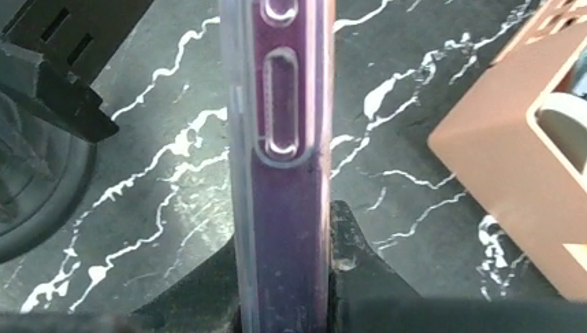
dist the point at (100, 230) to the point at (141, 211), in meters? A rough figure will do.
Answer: 0.02
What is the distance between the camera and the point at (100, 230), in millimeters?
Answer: 279
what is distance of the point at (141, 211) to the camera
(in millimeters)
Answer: 285
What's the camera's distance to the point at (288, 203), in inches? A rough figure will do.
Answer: 3
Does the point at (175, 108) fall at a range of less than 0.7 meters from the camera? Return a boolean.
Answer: True
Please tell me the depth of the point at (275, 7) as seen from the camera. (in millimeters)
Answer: 57
